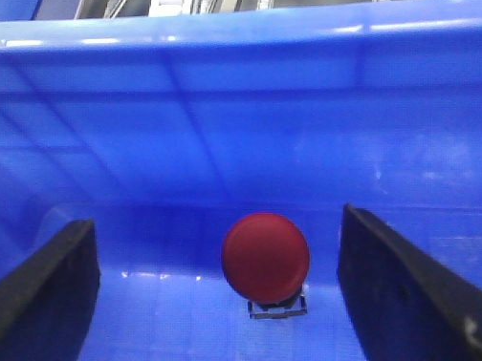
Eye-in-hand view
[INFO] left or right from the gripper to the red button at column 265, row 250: right
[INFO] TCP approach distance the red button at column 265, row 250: 70 millimeters
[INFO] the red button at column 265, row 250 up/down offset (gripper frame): down 52 millimeters
